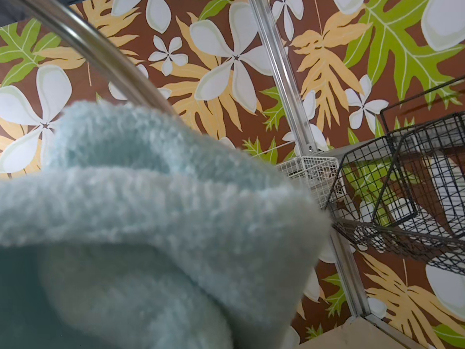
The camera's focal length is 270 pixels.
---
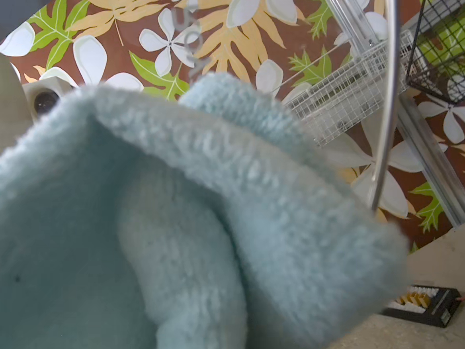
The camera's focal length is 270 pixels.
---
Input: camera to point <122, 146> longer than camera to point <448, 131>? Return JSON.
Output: {"estimate": false}
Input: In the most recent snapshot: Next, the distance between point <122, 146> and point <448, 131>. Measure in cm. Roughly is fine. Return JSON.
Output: {"estimate_cm": 74}
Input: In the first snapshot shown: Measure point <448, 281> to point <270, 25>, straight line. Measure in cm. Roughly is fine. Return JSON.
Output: {"estimate_cm": 65}
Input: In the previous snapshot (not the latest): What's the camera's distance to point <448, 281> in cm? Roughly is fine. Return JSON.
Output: {"estimate_cm": 49}
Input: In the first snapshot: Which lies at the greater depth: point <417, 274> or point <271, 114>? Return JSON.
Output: {"estimate": "point <271, 114>"}
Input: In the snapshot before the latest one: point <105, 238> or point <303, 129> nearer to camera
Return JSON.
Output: {"estimate": "point <105, 238>"}
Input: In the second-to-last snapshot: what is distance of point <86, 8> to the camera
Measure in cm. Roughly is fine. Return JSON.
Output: {"estimate_cm": 66}
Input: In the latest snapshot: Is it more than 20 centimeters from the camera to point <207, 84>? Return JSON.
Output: {"estimate": false}
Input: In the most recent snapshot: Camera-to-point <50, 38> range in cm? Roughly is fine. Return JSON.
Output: {"estimate_cm": 66}
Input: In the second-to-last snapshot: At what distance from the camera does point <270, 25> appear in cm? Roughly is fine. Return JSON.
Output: {"estimate_cm": 75}
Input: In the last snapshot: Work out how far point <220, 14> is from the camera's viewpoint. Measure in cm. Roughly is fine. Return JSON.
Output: {"estimate_cm": 68}
